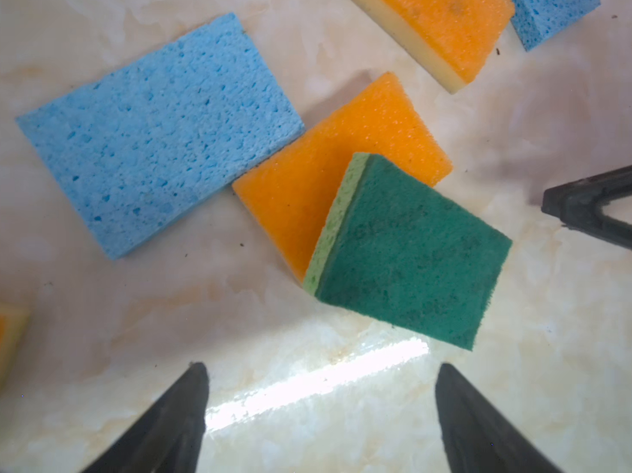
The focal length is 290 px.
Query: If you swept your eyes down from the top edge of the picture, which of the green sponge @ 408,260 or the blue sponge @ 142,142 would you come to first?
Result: the blue sponge
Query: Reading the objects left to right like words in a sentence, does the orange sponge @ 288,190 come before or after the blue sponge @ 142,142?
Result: after
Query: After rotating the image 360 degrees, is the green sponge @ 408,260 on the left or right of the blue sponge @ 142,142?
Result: right
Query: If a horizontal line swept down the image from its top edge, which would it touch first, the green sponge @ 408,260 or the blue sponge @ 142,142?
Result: the blue sponge
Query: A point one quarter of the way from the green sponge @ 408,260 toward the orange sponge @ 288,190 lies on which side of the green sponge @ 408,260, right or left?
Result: left
